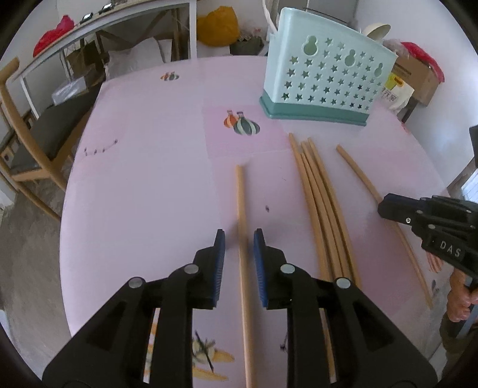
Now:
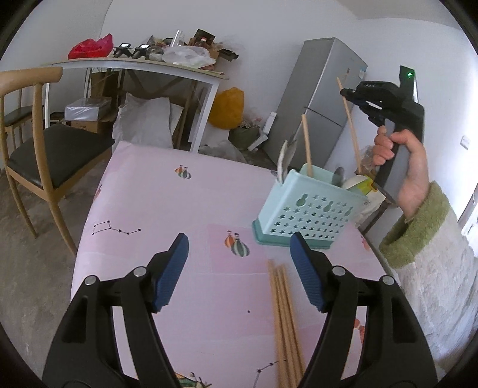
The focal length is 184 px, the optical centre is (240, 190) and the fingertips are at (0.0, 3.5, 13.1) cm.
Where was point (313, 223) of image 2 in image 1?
[337, 84]
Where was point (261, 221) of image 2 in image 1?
[268, 90]
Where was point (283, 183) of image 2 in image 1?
[278, 28]
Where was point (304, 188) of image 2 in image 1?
[308, 27]
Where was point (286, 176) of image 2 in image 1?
[279, 18]
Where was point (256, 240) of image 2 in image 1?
[268, 115]
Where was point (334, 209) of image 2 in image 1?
[359, 64]
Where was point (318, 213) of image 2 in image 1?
[340, 67]
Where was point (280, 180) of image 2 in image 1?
[273, 28]
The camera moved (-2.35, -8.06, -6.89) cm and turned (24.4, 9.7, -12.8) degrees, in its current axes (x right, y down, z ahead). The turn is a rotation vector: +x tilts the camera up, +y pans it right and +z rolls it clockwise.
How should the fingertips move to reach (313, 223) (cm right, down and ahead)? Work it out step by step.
Same point in image 1: (337, 84)
Lens distortion: too large to triangulate
Depth by eye: about 31.2 cm
Right of the camera: about 13.3 cm
Down from the camera: about 6.1 cm
Offset = (right, down, depth) - fingertips = (13.3, 6.1, 31.2) - (0.0, 3.5, 13.1) = (13.3, 2.6, 18.1) cm
Is that point where the fingertips would close? no
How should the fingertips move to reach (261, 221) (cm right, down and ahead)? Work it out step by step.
Same point in image 1: (268, 90)
Lens distortion: too large to triangulate
Depth by eye: about 32.6 cm
Right of the camera = (x - centre x) * depth / focal length = (261 - 240) * 32.6 / 184 = 3.7 cm
Down from the camera = (y - centre y) * depth / focal length = (221 - 190) * 32.6 / 184 = 5.5 cm
Offset = (right, down, depth) - fingertips = (3.7, 5.5, 32.6) - (0.0, 3.5, 13.1) = (3.7, 2.0, 19.5) cm
Is that point where the fingertips would close? no
